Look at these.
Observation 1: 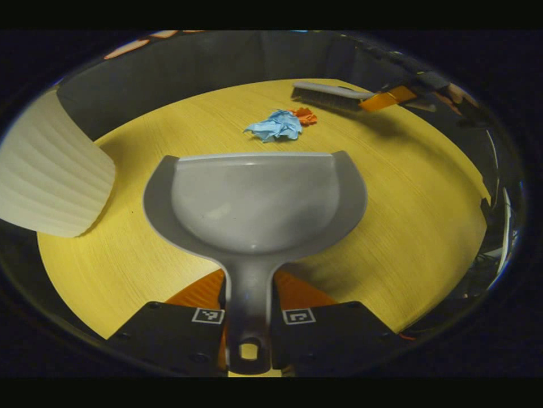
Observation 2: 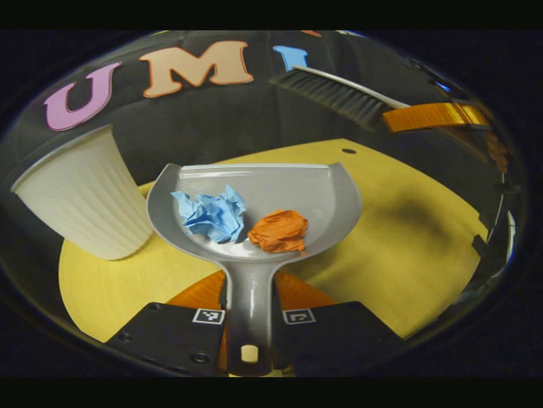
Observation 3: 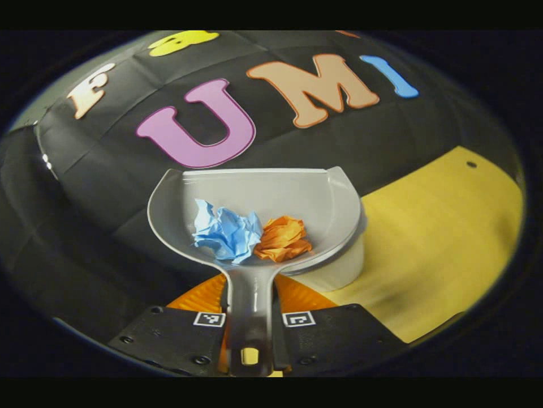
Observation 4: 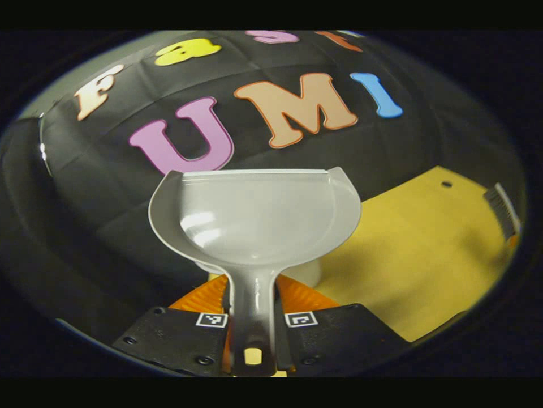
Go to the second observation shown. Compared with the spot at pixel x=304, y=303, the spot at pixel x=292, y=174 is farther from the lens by 11 centimetres.
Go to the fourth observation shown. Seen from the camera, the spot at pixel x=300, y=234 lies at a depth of 16 centimetres.
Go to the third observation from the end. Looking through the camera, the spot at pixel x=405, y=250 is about 22 centimetres away.
